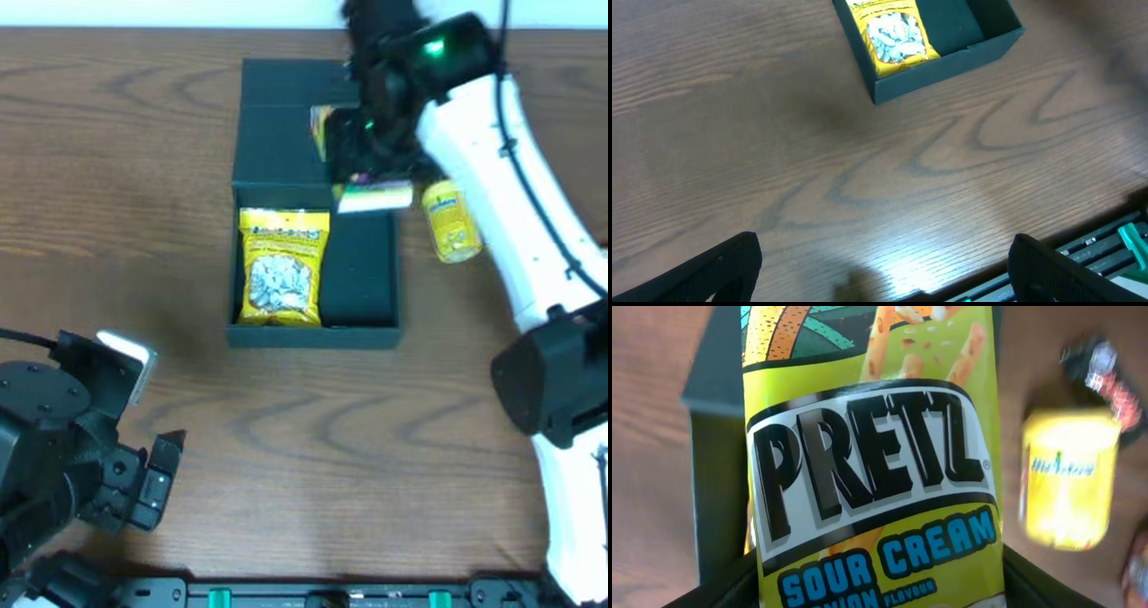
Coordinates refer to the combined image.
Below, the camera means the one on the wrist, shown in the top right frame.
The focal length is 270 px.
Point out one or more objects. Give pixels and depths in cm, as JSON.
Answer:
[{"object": "container", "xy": [947, 63], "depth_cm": 34.2}]

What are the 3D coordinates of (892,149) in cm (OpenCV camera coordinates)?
(1.5, -0.3, 37.7)

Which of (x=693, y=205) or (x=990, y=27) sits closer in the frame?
(x=693, y=205)

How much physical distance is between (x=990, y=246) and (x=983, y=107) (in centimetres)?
19.1

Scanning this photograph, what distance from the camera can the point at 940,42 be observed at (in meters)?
0.410

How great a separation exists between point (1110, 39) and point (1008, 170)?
273mm

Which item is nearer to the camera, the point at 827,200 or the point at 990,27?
the point at 827,200

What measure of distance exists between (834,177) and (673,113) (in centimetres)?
24.7

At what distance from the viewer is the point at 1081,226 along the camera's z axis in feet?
1.195

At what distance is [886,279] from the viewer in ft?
1.133

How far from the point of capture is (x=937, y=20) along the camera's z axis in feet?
1.366

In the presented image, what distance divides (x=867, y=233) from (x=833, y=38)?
0.287 m

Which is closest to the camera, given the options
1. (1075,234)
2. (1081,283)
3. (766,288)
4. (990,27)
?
(1081,283)

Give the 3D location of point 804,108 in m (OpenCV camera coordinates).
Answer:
(-0.109, -0.061, 0.385)

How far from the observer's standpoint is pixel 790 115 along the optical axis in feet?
1.256

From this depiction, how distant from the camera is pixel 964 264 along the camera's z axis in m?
0.351

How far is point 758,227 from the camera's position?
353 millimetres

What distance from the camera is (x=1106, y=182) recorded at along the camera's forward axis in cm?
37.6
